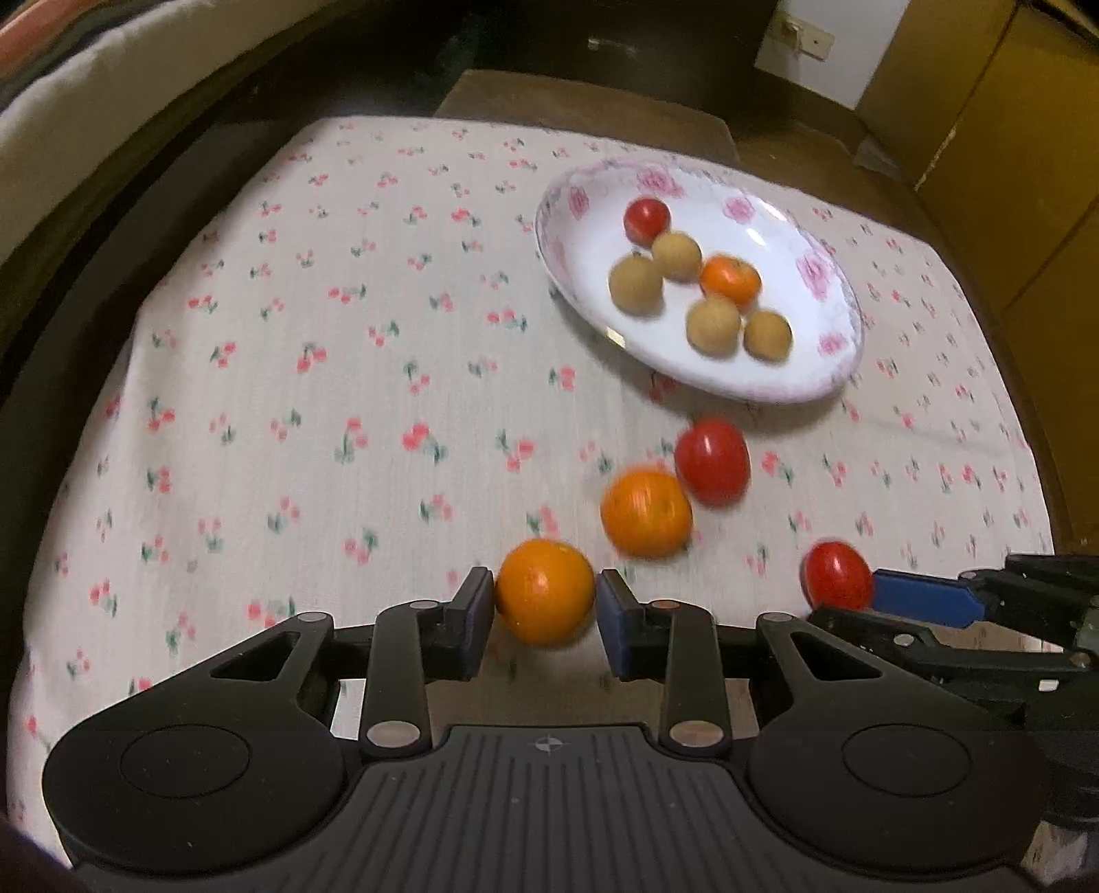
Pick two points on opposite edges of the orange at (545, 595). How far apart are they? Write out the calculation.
Physical size: about 3.2 cm
Opposite edges: (545, 540), (545, 645)
Apparent size = 645 - 540 = 105 px
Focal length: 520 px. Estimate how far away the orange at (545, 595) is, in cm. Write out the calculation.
Depth = focal length * physical size / apparent size = 520 * 3.2 / 105 = 15.8 cm
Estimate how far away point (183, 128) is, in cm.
20.5
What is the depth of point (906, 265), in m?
0.340
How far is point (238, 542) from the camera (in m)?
0.171
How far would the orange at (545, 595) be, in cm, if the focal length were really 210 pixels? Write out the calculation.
Depth = focal length * physical size / apparent size = 210 * 3.2 / 105 = 6.4 cm
